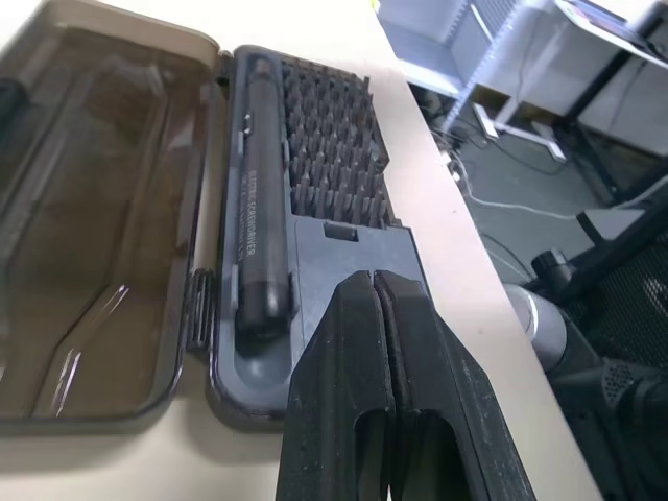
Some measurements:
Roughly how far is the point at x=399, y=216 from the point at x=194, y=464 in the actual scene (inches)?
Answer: 5.6 inches
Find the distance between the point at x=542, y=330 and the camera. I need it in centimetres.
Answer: 34.0 centimetres
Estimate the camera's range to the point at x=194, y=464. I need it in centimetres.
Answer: 11.1 centimetres
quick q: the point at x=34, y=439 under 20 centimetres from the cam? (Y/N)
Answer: Y
